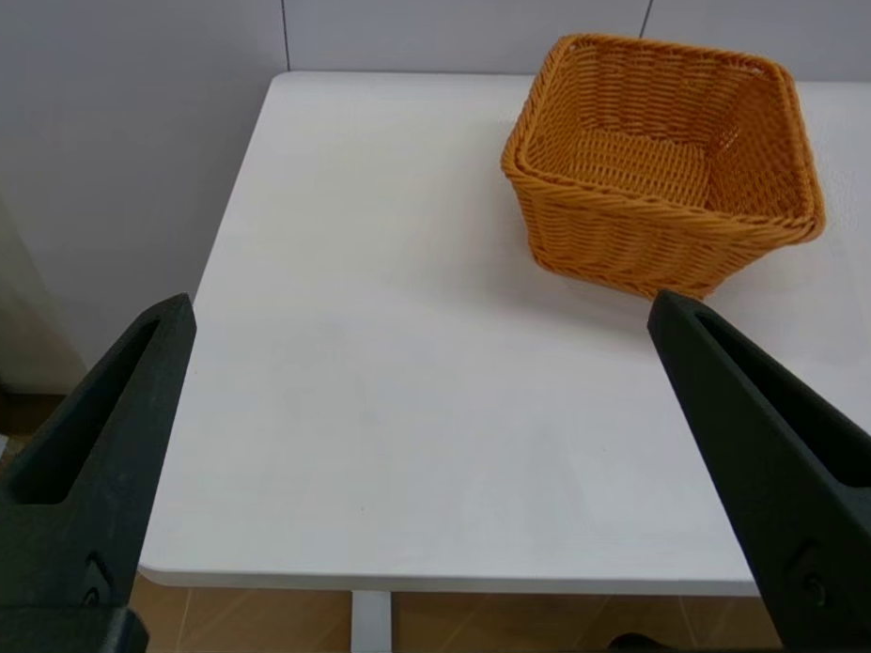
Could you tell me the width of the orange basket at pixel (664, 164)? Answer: 7.7 inches
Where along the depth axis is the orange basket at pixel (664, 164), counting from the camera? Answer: 21.4 inches
